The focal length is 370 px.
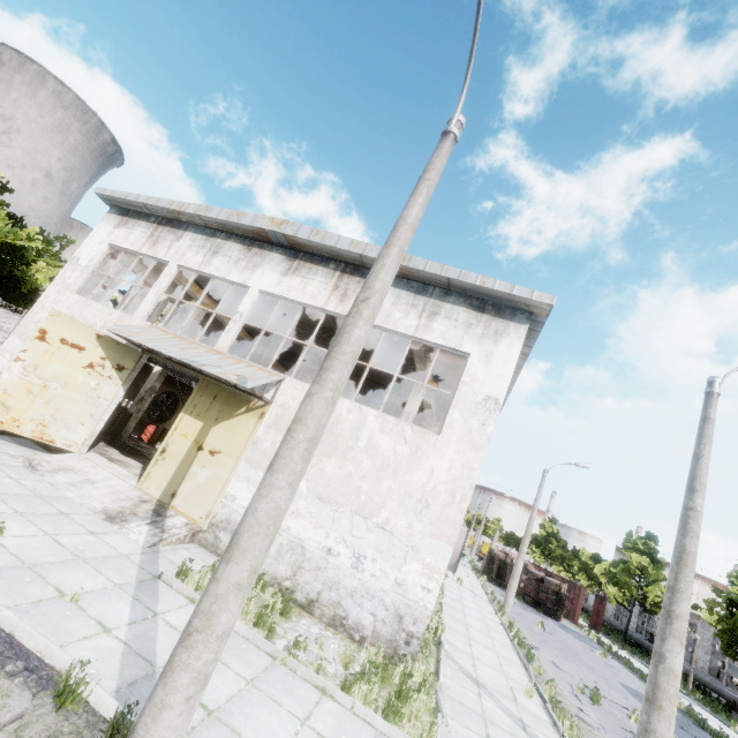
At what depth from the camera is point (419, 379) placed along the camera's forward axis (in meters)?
15.5

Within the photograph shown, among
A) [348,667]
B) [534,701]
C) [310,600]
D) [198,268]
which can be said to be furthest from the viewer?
[198,268]

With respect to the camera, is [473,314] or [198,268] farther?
[198,268]

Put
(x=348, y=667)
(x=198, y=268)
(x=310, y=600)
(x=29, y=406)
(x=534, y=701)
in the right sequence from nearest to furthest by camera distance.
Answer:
(x=348, y=667)
(x=310, y=600)
(x=534, y=701)
(x=29, y=406)
(x=198, y=268)

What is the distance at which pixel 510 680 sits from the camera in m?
11.0

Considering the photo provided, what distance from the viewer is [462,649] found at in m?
11.8

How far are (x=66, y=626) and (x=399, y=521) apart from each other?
22.0 feet

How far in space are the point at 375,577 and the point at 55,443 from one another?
35.9 feet

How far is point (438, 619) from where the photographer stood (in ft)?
42.5

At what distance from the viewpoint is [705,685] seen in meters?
23.8

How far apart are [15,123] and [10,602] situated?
92263mm

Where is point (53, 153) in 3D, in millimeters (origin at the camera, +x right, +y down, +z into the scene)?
(-57691, -39340, 67500)

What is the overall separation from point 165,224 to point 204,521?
12.4 m

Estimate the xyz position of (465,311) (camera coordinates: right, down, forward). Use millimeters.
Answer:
(2993, -1774, 11469)

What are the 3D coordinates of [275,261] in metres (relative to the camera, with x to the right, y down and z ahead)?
(-3.50, -4.02, 13.76)

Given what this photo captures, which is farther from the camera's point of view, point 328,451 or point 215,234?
point 215,234

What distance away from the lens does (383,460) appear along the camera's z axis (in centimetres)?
1025

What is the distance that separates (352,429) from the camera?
10.8 m

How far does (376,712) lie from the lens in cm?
630

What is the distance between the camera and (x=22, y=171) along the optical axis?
6419cm

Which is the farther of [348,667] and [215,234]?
[215,234]

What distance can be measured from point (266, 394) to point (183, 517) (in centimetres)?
421

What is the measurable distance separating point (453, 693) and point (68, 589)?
825 centimetres
